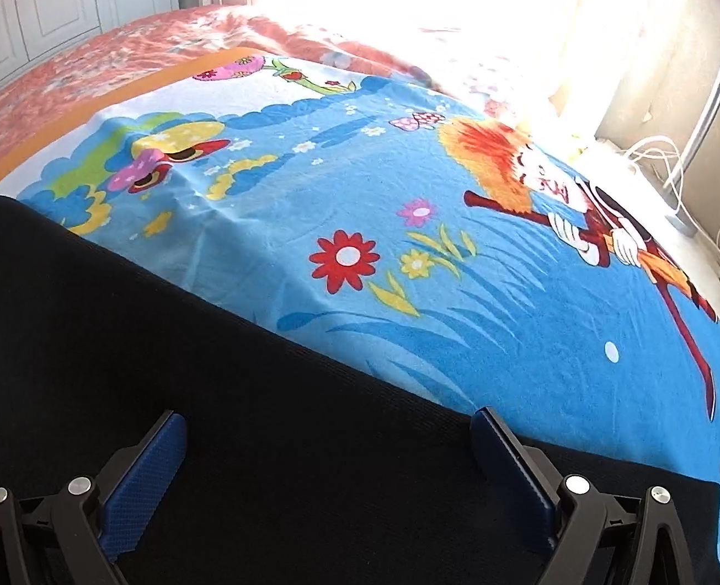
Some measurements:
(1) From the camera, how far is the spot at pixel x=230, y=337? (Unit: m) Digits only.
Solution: 0.113
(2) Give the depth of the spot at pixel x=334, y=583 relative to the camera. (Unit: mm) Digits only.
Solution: 76
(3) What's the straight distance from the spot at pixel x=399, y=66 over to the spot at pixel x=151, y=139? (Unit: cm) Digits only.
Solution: 30.2
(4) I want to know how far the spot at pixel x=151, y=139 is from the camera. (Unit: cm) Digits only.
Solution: 24.3
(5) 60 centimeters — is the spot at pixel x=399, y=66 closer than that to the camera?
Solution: Yes.
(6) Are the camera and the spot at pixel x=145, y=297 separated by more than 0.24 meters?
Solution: No.
